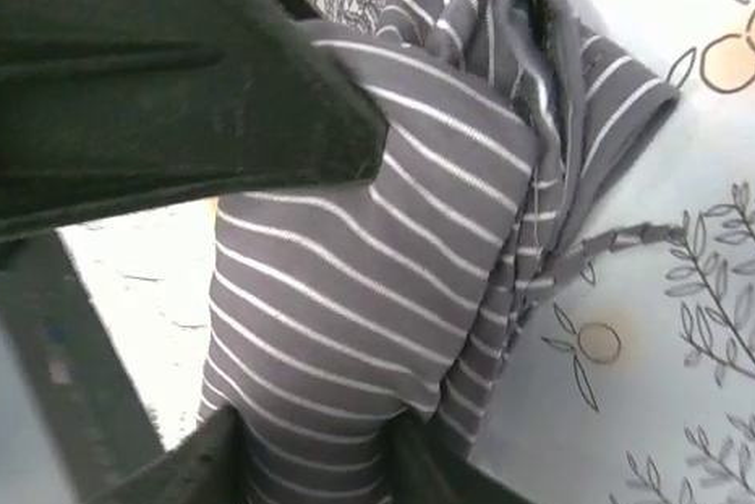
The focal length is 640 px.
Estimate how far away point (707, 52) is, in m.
0.102
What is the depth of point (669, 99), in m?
0.104
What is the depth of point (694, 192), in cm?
10.8
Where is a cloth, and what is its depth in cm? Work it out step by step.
Position in the image: (373, 302)
Endpoints: (233, 404), (582, 25)
Apparent size = √((582 - 233)² + (404 - 25)²) = 515 px
Physical size ≈ 9.6 cm
Depth = focal length × physical size / apparent size = 640 × 9.6 / 515 = 11.9 cm
